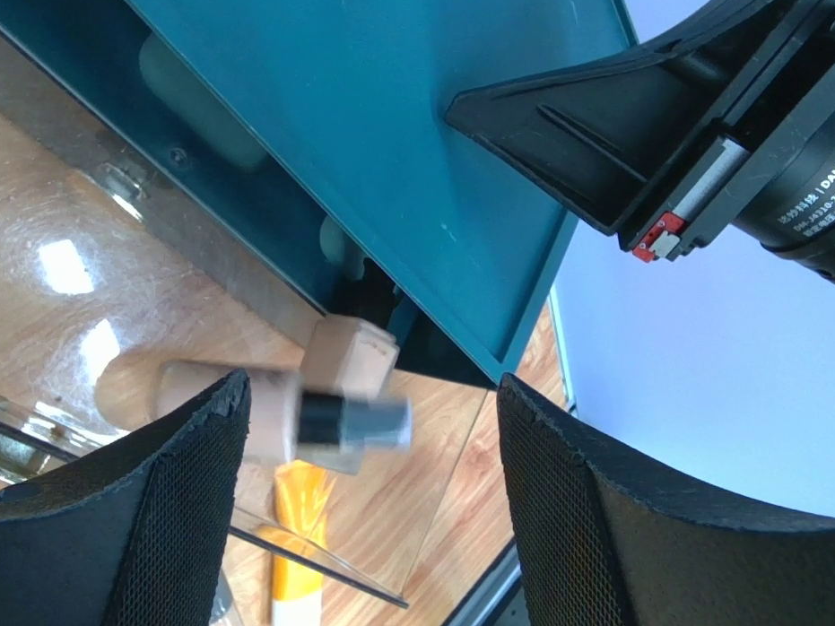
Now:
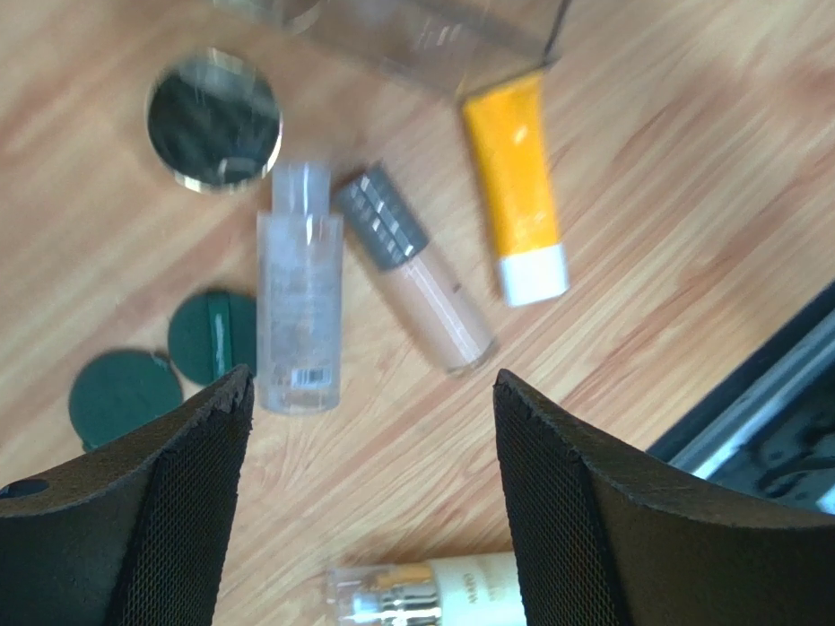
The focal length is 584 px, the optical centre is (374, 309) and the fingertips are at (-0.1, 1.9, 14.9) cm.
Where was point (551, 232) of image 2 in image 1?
[314, 584]
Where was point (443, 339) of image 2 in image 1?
out of view
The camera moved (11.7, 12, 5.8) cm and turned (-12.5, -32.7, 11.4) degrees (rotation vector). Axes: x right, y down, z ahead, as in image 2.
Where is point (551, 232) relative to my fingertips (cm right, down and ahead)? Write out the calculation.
Same point in image 1: (314, 584)
Lens distortion: small
Corrected for the turn = (314, 584) rotated by (12.5, 32.7, -11.4) degrees = (709, 436)
Parallax in y = 436 - 232 = 204 px
Pixels from centre = 436 - 309 = 127 px
Depth = (focal length * move down - pixels from centre * move ahead) / parallax = (584 * 12 - 127 * 5.8) / 204 = (7008 - 736.6) / 204 = 6271.4 / 204 = 30.7 cm
Right of the camera = (x - centre x) * depth / focal length = (551 - 374) * 30.7 / 584 = 9.3 cm
Down from the camera = (y - centre y) * depth / focal length = (232 - 309) * 30.7 / 584 = -4.0 cm
From the fingertips = (right, down, depth) - fingertips = (9.3, -4.0, 30.7) - (-0.1, 1.9, 14.9) = (9.4, -5.9, 15.8) cm
If I closed now, would that point be between the fingertips? no
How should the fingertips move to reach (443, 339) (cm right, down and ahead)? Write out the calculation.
Same point in image 1: out of view, so can't triangulate
Depth ~ 29.8 cm
Right of the camera = (x - centre x) * depth / focal length = (443 - 374) * 29.8 / 584 = 3.5 cm
Down from the camera = (y - centre y) * depth / focal length = (339 - 309) * 29.8 / 584 = 1.5 cm
From the fingertips = (right, down, depth) - fingertips = (3.5, 1.5, 29.8) - (-0.1, 1.9, 14.9) = (3.6, -0.4, 14.9) cm
If I closed now, would that point be between the fingertips? no
